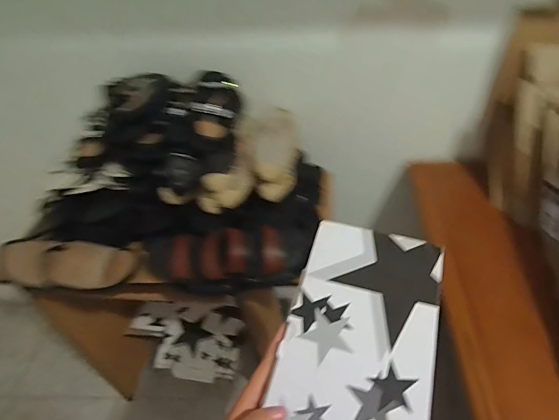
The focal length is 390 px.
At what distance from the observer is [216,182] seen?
0.813 m

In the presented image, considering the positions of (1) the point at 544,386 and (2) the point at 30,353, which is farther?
(2) the point at 30,353

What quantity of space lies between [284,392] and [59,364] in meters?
1.489

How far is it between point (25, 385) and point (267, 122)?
4.485 feet

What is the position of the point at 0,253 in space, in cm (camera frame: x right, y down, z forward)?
(-60.4, 9.4, 90.8)

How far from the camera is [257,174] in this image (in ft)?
2.710

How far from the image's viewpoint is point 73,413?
1.352 metres

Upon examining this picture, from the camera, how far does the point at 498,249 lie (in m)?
0.813

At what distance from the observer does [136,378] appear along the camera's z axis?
1382 millimetres

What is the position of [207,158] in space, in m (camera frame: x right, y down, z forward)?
(-0.152, -0.112, 0.857)

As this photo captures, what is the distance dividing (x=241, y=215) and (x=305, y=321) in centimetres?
50.6

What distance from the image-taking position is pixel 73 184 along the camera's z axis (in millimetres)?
954

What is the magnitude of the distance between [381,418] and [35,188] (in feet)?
3.073

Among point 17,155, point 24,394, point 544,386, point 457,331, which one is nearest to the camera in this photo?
point 544,386

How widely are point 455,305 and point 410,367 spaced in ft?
1.397

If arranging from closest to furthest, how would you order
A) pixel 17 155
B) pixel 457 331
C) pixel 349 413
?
pixel 349 413, pixel 457 331, pixel 17 155

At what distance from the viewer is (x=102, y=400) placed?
1.372m

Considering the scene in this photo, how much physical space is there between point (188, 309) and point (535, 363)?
1030 millimetres

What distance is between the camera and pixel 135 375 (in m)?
1.381

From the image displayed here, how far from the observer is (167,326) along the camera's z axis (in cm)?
133.2

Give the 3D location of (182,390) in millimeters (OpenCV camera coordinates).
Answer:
(-306, 583, 1291)

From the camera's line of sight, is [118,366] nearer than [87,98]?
No

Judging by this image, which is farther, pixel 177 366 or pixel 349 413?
pixel 177 366
